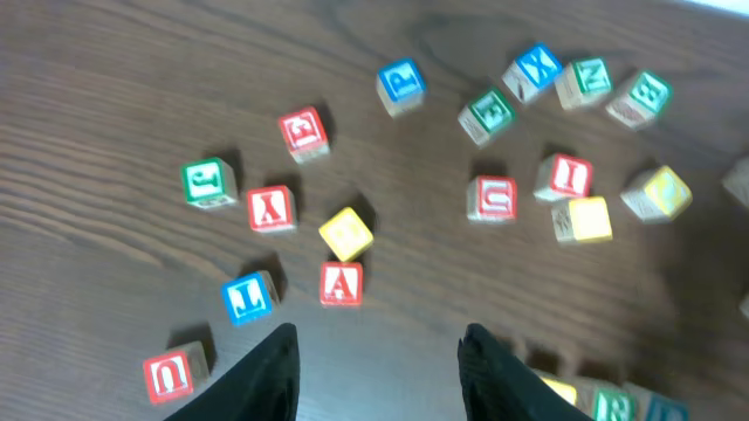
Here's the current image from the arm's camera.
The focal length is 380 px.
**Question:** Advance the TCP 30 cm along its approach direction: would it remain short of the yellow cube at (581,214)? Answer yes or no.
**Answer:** no

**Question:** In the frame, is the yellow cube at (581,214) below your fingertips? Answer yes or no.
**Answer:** no

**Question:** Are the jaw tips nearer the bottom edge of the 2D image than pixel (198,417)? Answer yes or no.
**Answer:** no

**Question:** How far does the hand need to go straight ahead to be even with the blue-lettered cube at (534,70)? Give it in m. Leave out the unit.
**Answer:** 0.255

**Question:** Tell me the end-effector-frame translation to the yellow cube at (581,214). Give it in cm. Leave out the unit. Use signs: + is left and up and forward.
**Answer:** [-15.8, -5.9, 19.1]

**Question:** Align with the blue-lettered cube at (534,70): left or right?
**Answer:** right

